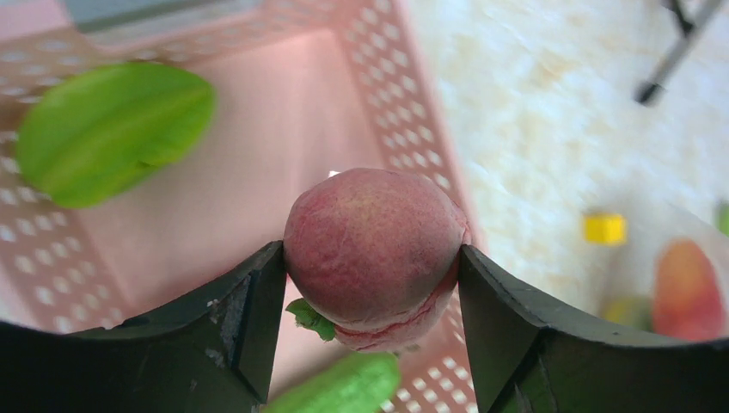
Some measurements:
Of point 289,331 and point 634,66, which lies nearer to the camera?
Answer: Point 289,331
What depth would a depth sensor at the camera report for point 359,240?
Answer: 4.8 inches
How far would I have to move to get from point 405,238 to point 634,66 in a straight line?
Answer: 15.7 inches
